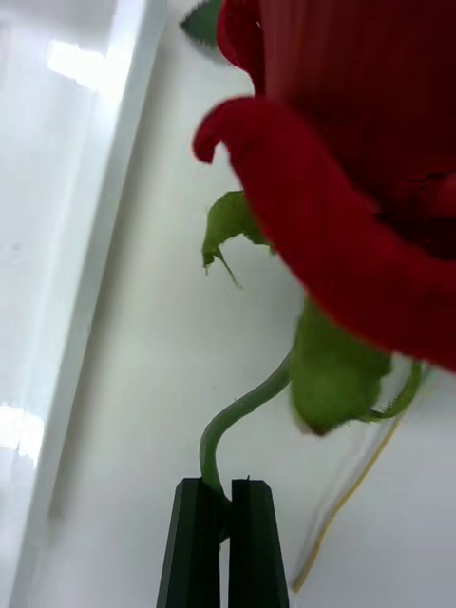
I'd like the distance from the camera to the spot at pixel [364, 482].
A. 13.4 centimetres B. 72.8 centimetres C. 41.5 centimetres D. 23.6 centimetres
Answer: D.
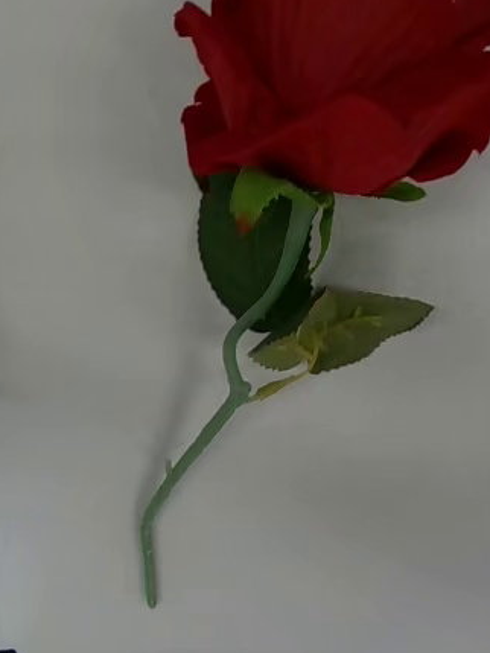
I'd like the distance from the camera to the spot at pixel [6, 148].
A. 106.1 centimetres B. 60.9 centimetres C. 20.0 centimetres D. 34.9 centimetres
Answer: C.
